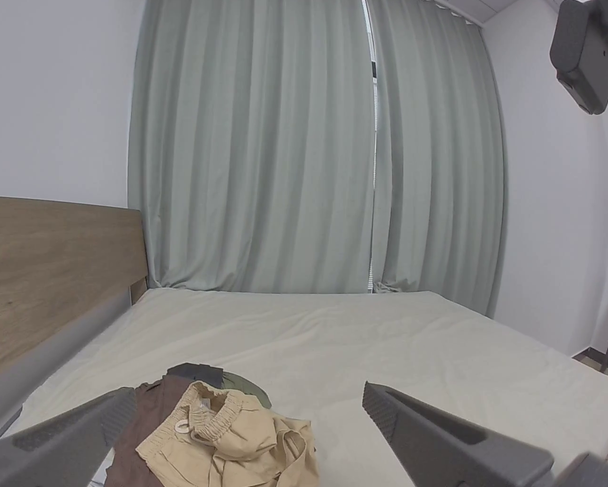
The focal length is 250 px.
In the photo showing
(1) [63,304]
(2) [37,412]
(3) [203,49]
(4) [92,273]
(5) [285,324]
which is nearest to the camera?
(2) [37,412]

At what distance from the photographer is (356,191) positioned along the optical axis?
5.217ft

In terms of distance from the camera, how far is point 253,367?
0.648m

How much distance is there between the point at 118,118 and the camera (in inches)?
39.37

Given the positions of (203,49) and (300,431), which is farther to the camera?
(203,49)

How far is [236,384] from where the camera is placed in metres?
0.505

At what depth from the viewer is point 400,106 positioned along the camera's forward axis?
1.562 m

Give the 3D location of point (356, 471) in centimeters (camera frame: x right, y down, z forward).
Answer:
(12.1, 40.7, 34.4)

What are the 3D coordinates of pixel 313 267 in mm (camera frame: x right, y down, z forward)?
(65, 149, 1570)

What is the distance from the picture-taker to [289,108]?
141.4 cm

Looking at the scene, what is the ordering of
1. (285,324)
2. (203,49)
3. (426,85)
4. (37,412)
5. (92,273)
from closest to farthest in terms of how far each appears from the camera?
(37,412) → (92,273) → (285,324) → (203,49) → (426,85)

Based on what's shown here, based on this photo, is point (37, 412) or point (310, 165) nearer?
point (37, 412)

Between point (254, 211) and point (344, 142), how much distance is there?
0.711 m

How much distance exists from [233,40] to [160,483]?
1.952 meters

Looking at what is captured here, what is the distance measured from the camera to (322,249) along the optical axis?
157.9 cm

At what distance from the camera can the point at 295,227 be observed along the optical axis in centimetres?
149.0

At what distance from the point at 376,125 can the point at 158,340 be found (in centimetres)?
173.8

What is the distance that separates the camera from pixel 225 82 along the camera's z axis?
1290 millimetres

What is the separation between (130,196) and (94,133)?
45.4 centimetres

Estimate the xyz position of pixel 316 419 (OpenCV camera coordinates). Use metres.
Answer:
(0.045, 0.388, 0.474)

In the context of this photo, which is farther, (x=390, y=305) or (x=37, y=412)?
(x=390, y=305)

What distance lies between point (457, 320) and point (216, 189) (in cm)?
151.1

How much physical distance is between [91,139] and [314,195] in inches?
47.99
